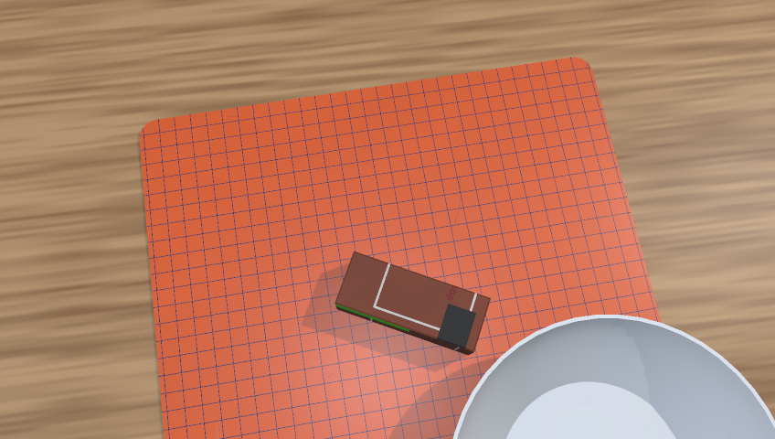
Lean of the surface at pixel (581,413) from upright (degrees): 90
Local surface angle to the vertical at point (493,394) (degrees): 35
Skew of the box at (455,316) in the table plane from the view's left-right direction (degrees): 19
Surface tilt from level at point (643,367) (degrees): 51
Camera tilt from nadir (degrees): 15
